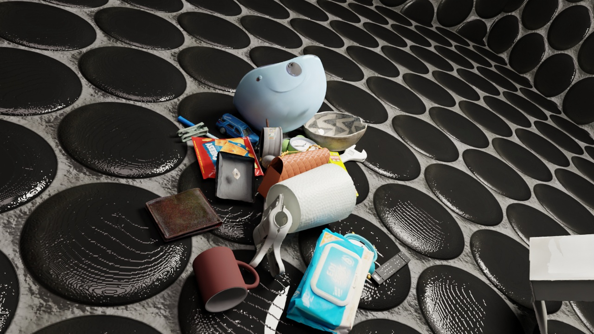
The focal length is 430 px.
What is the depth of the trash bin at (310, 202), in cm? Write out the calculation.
Edge pixels: (267, 208), (350, 175)
Real size ≈ 19.1 cm
Size in pixels = √((350 − 267)² + (208 − 175)²) = 89 px
Depth = focal length × real size / size in pixels = 430 × 19.1 / 89 = 92.3 cm
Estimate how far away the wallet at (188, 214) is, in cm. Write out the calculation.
Edge pixels: (145, 204), (222, 222)
Real size ≈ 15.3 cm
Size in pixels = √((222 − 145)² + (222 − 204)²) = 79 px
Depth = focal length × real size / size in pixels = 430 × 15.3 / 79 = 83.3 cm
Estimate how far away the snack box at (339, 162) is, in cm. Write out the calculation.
Edge pixels: (333, 151), (356, 196)
Real size ≈ 13.1 cm
Size in pixels = √((356 − 333)² + (196 − 151)²) = 51 px
Depth = focal length × real size / size in pixels = 430 × 13.1 / 51 = 110.5 cm
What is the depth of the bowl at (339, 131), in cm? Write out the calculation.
Edge pixels: (303, 125), (362, 136)
Real size ≈ 17.1 cm
Size in pixels = √((362 − 303)² + (136 − 125)²) = 60 px
Depth = focal length × real size / size in pixels = 430 × 17.1 / 60 = 122.6 cm
